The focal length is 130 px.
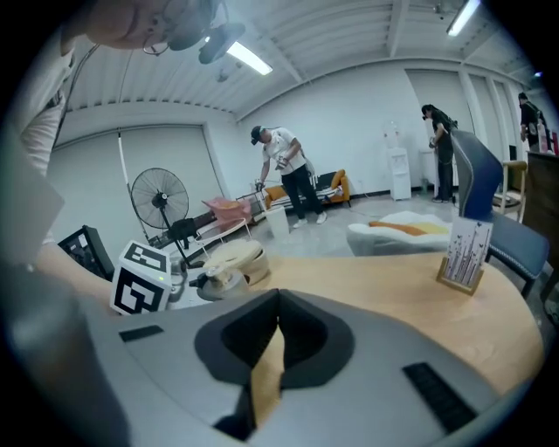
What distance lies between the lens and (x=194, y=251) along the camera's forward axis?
78.91 inches

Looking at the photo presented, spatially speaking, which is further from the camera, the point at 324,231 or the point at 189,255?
the point at 189,255

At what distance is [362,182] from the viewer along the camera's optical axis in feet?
7.95

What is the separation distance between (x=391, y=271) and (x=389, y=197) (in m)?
2.57

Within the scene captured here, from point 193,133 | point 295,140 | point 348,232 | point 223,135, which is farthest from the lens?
point 223,135

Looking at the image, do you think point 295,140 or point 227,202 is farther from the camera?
point 227,202

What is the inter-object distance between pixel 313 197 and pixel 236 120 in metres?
3.02

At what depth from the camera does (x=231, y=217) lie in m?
2.17

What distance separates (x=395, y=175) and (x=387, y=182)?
0.56 meters

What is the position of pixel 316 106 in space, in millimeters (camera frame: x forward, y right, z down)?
(2157, 725, -2466)

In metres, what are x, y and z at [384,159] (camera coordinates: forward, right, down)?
(2.038, 2.015, -1.267)

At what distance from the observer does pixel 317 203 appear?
1.91 meters

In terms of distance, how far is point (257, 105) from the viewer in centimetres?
244.9

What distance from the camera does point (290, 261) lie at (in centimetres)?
48.0

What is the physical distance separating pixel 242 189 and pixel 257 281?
298.4 cm

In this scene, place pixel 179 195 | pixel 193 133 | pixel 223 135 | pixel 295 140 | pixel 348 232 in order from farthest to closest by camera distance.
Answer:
pixel 223 135 → pixel 193 133 → pixel 179 195 → pixel 295 140 → pixel 348 232

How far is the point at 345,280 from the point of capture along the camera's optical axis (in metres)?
0.32

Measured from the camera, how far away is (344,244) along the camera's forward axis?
123.5 centimetres

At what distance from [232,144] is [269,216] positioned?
7.780ft

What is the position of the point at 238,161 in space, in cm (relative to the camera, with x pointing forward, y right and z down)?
(297.1, -107.9, -152.5)

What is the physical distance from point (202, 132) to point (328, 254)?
3.45m

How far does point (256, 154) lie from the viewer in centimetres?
312.9

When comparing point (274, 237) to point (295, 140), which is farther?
point (274, 237)
